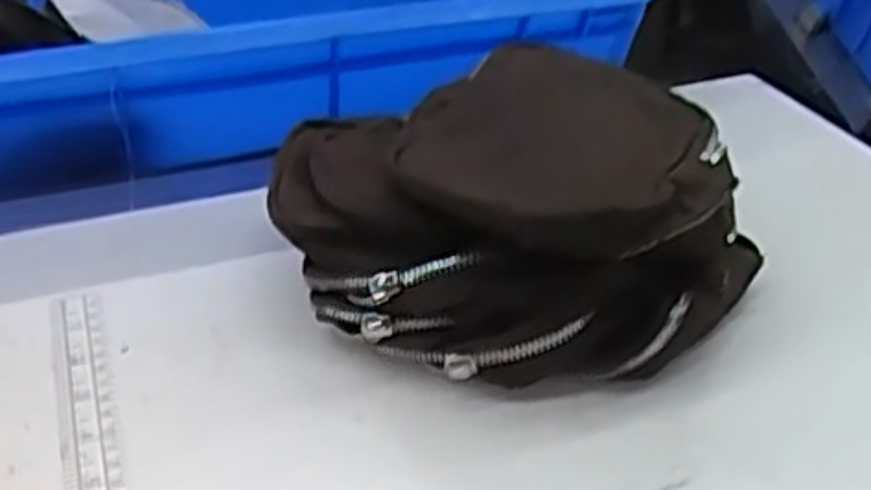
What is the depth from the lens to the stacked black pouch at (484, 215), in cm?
44.9
